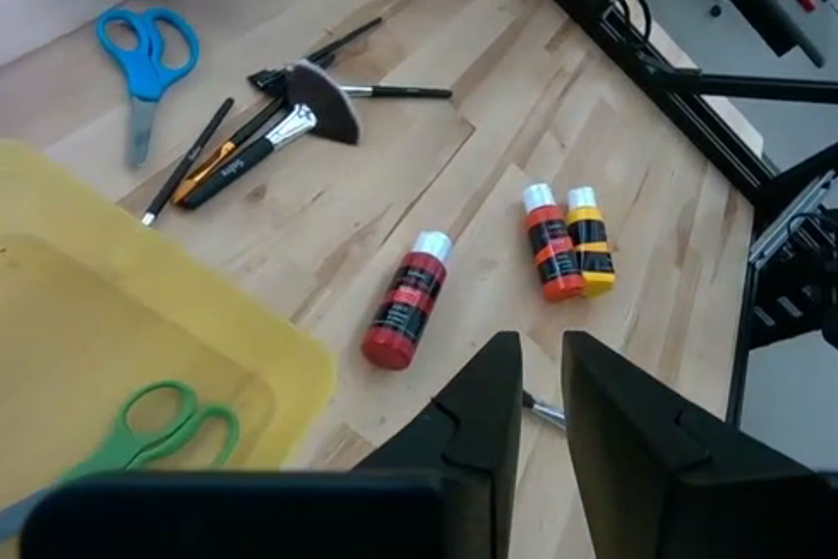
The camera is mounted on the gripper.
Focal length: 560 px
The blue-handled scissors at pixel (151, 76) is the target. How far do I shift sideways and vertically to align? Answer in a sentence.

To face the blue-handled scissors at pixel (151, 76) head-on, the hand should translate 8.9 in left and 1.7 in up.

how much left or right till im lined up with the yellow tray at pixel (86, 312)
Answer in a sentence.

To line the gripper up with the yellow tray at pixel (86, 312), it needs to move 8.6 in left.

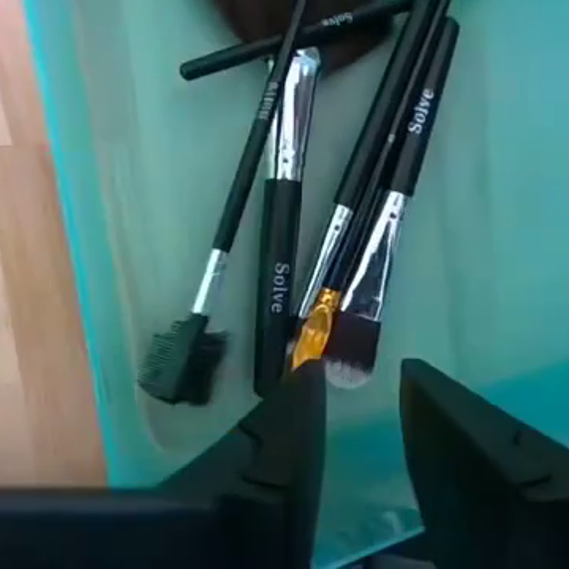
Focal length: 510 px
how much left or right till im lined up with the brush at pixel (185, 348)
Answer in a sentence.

To line the gripper up with the brush at pixel (185, 348), it needs to move 2.0 in left.

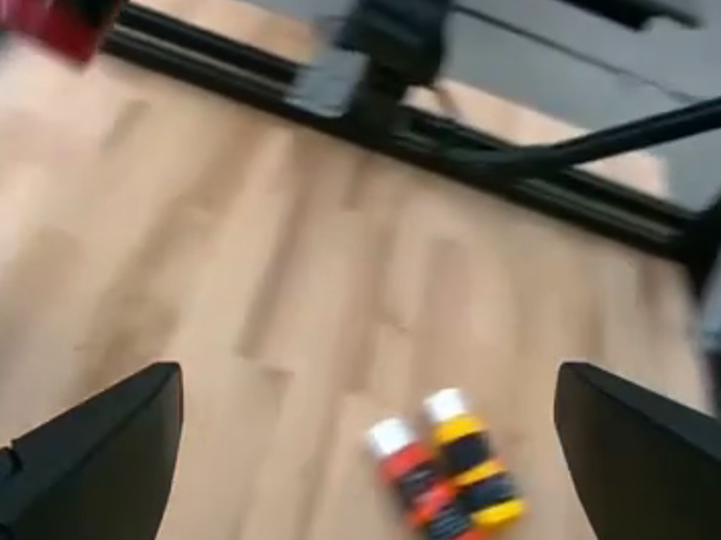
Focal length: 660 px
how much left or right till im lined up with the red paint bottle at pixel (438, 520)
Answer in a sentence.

To line the gripper up with the red paint bottle at pixel (438, 520), it needs to move 2.6 in right.

